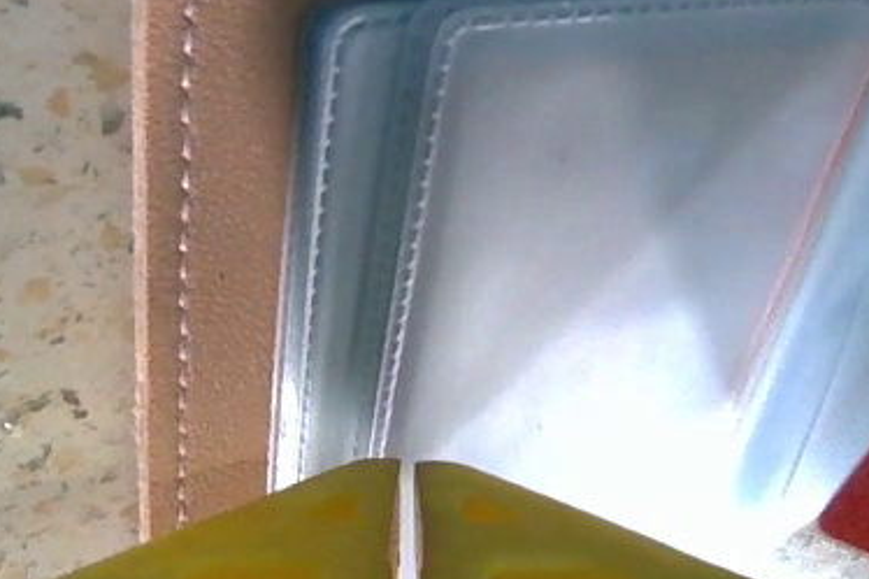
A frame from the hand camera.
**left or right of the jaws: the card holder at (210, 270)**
Left

